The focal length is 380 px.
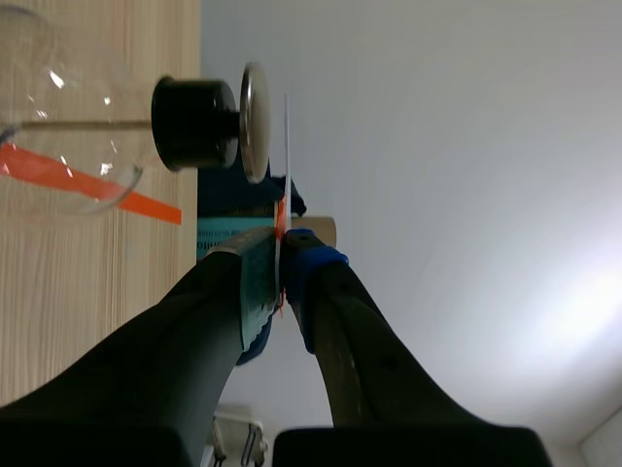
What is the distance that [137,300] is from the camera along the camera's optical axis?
360mm

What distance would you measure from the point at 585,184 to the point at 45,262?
4.172 ft

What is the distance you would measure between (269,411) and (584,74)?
195.2 centimetres

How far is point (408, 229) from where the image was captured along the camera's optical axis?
120.2cm

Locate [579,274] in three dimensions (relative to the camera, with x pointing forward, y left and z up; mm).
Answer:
(1292, -904, -150)

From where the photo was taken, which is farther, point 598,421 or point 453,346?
point 598,421

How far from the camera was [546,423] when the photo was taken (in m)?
2.01

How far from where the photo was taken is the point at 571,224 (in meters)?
1.16

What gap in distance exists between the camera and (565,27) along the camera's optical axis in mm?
859

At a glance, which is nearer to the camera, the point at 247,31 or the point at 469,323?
the point at 247,31

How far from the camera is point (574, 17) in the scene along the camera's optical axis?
84.8 cm

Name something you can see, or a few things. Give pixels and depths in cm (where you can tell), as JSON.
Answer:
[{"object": "plate", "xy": [254, 121], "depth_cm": 14.5}, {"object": "paddle", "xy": [287, 157]}]

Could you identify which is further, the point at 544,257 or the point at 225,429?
the point at 225,429

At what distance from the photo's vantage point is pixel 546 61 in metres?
0.90

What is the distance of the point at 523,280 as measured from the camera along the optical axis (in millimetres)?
1323

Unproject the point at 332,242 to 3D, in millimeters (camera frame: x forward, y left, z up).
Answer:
(662, -27, -20)

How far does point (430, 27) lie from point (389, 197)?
0.46 metres

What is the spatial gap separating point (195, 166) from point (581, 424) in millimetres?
2568
